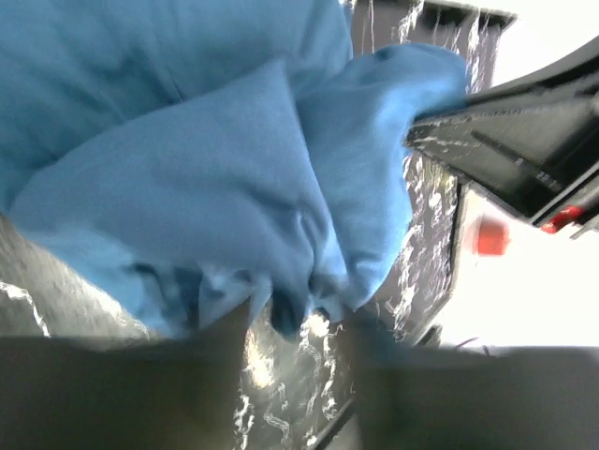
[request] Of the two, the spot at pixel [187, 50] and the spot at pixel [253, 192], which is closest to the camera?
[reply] the spot at pixel [253, 192]
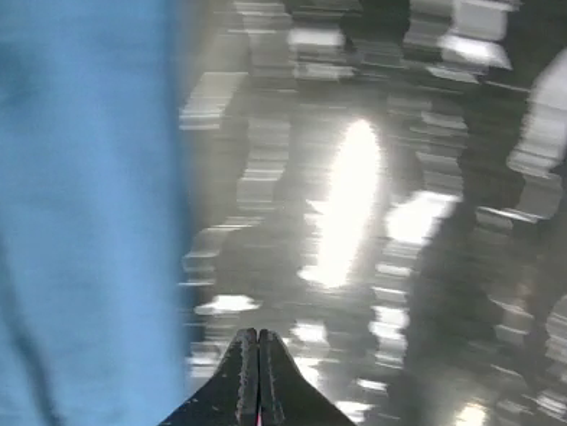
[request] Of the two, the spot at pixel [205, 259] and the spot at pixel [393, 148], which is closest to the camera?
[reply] the spot at pixel [393, 148]
